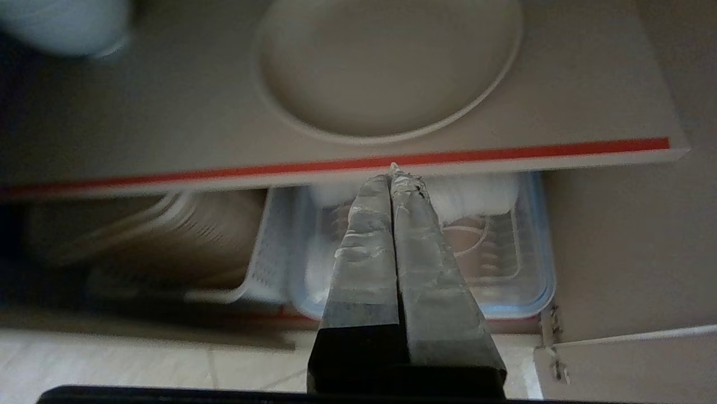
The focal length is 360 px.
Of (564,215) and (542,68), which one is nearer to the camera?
(542,68)

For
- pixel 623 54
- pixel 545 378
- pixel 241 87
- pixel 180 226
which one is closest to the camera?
pixel 623 54

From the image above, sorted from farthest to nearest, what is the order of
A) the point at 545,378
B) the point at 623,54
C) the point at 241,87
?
the point at 545,378 → the point at 241,87 → the point at 623,54

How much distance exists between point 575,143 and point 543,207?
20.0cm

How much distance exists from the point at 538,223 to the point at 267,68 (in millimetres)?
331

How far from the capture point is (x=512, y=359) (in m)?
0.627

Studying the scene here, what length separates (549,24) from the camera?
0.285 metres

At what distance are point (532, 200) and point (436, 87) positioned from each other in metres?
0.220

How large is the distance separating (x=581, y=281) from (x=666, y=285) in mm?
139

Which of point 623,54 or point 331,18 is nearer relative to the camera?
point 623,54

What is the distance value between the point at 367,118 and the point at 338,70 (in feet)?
0.194

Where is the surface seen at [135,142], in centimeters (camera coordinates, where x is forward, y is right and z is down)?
(31.8, -19.8, -5.4)

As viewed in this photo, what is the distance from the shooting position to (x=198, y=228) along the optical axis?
42.4cm

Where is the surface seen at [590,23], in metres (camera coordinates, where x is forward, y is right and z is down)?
(0.278, 0.180, -0.141)

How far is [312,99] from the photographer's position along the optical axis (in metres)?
0.296

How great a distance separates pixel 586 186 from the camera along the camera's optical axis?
35.2 cm

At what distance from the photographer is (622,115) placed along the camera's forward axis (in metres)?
0.241

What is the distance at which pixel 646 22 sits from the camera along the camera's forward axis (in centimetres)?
24.5

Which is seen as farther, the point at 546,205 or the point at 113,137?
the point at 546,205

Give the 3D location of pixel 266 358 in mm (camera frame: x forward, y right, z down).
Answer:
(705, -181, 303)

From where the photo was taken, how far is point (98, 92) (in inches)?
13.88

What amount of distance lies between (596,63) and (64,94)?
19.07 inches

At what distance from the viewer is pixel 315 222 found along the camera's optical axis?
480mm
